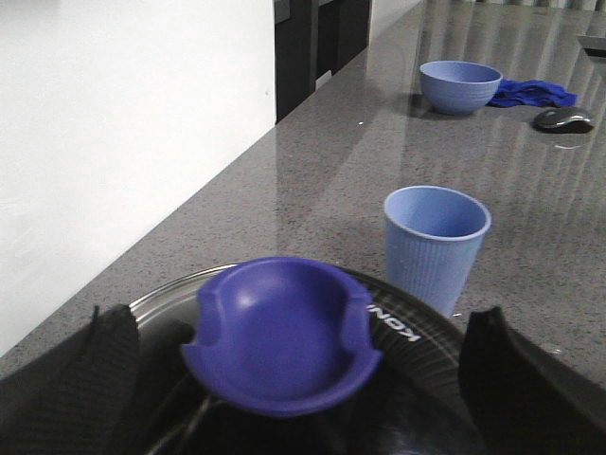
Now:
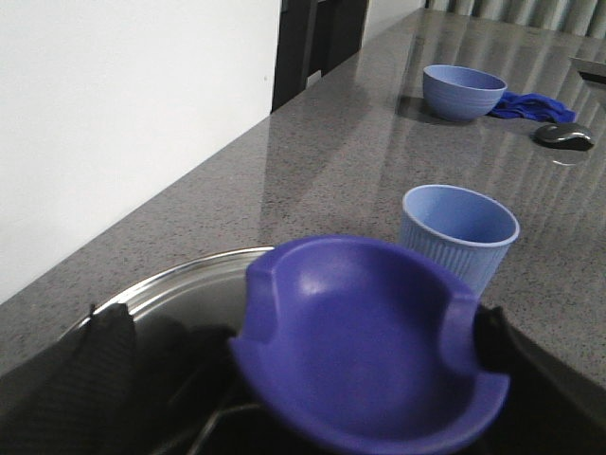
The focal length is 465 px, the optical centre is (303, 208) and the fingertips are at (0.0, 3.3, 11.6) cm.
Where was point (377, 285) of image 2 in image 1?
[298, 294]
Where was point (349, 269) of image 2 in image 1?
[279, 283]
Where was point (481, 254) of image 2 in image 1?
[455, 247]
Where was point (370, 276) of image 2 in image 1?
[294, 287]
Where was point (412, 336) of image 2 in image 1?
[321, 329]
